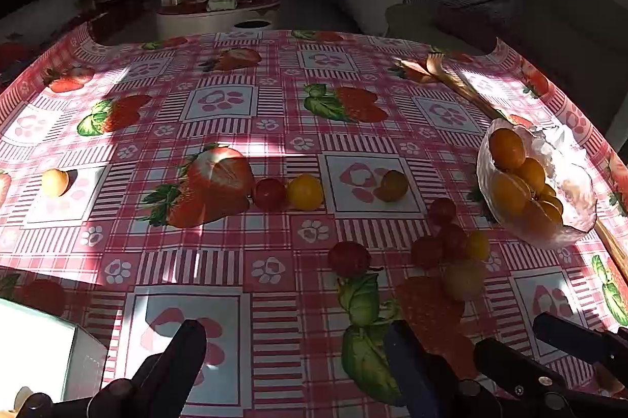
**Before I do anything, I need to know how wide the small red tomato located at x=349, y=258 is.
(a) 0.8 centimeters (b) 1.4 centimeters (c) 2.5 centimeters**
c

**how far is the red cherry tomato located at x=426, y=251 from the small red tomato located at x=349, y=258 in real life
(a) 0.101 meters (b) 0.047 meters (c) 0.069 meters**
b

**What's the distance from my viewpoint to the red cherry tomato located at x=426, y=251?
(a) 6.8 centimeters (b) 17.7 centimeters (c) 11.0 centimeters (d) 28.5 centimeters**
b

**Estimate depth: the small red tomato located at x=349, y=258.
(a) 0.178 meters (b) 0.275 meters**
a

